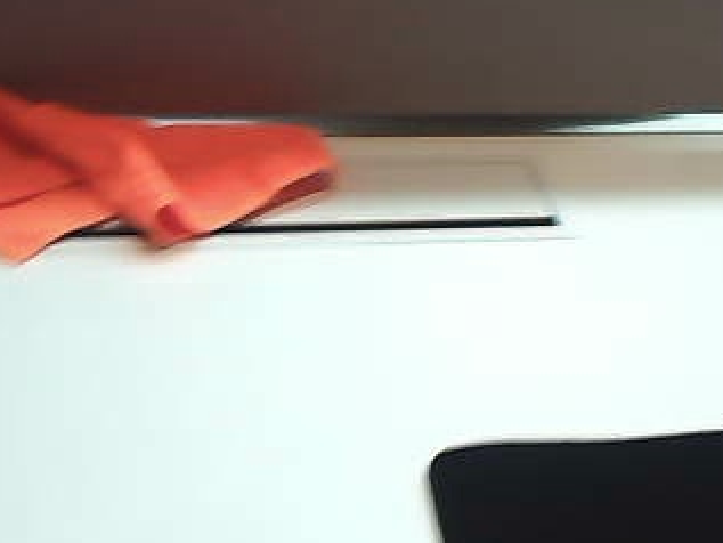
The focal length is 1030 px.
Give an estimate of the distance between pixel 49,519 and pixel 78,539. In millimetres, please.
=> 18
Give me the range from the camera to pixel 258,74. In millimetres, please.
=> 729
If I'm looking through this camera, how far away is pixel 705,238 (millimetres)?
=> 661
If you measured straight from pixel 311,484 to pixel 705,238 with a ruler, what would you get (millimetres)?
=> 334
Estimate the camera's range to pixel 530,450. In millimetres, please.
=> 488
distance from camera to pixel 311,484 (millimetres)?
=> 472
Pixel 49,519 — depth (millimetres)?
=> 455
